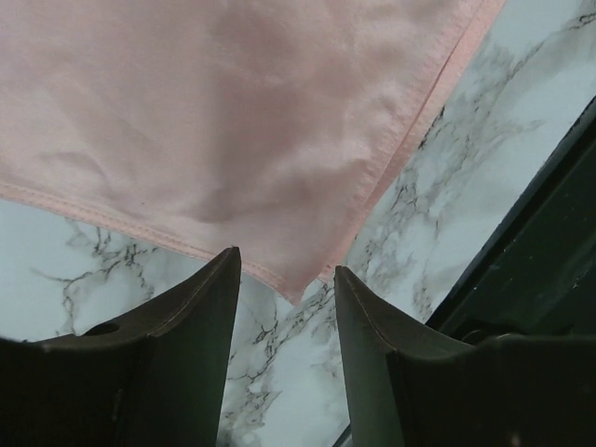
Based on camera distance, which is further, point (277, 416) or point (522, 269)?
point (277, 416)

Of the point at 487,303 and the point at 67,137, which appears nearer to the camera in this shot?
the point at 67,137

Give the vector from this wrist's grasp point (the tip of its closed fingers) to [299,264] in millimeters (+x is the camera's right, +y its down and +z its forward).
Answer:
(6, 1, 49)

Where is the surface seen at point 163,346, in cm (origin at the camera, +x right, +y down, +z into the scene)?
(-2.7, 2.3, 7.2)

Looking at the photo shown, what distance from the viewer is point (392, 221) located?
0.190 meters

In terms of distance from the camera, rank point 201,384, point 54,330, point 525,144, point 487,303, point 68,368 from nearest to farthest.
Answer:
point 68,368
point 201,384
point 525,144
point 54,330
point 487,303

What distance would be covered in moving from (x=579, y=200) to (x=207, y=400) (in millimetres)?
210

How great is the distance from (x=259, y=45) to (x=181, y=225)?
8.9 centimetres

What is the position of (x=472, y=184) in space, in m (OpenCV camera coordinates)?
(0.087, -0.022, 0.183)

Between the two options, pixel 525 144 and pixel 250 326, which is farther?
pixel 250 326

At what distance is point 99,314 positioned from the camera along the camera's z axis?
201 millimetres

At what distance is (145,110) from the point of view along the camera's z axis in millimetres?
144

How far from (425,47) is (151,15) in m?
0.103

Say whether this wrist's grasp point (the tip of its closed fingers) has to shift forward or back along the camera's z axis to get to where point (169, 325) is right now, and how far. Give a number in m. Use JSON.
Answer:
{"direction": "back", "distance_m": 0.065}

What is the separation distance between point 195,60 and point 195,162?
0.137 feet

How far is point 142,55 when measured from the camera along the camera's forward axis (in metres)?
0.134

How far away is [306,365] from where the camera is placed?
24.8cm

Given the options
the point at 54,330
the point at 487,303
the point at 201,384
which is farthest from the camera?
the point at 487,303

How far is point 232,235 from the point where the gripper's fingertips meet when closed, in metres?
0.046

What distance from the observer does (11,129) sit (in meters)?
0.143

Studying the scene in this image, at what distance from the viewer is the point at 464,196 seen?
0.611 ft

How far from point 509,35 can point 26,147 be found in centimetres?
20.1

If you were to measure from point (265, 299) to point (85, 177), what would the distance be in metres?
0.110

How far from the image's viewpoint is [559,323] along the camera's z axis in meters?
0.249

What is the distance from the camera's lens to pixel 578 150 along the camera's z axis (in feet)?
0.587

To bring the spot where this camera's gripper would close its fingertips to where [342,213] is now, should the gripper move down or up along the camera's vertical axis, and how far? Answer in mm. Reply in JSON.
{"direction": "up", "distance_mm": 26}

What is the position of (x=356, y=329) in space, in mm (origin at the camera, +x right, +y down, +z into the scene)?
(14, 25, 89)
